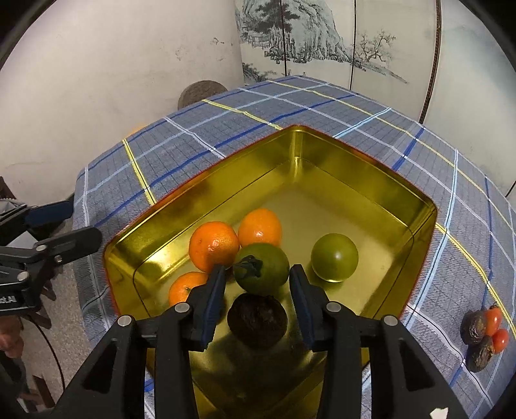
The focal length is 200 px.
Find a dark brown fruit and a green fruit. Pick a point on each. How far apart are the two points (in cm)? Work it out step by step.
Dark brown fruit: pixel (257, 319), depth ≈ 10.8 cm
Green fruit: pixel (262, 268), depth ≈ 10.5 cm
Difference across the image ≈ 3.4 cm
Depth difference = 10.8 - 10.5 = 0.3 cm
Distance = √(difference across the image² + depth difference²) = √(3.4² + 0.3²) = 3.4 cm
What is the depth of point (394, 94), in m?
0.570
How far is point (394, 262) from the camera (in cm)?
14.5
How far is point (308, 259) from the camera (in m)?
0.158
